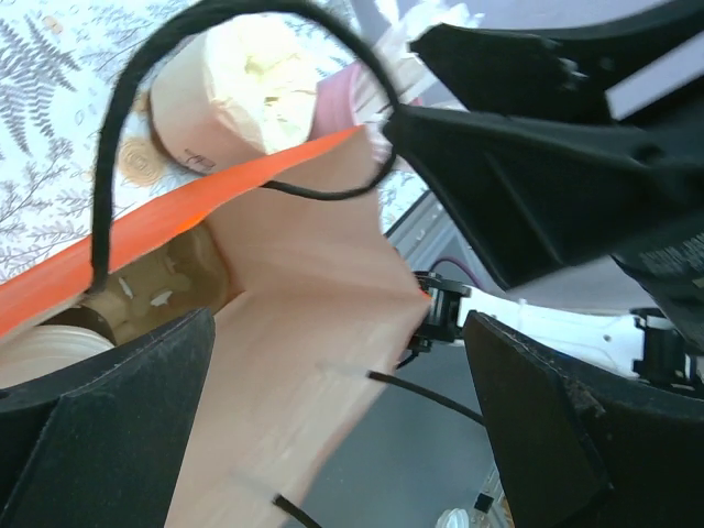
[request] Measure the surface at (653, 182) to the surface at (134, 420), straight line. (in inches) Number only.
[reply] 6.1
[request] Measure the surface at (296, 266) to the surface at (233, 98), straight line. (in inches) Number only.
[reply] 5.3
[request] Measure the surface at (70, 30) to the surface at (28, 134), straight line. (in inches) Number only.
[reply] 3.9
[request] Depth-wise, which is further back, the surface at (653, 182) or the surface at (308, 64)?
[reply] surface at (308, 64)
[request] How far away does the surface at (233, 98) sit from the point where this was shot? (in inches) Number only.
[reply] 12.5
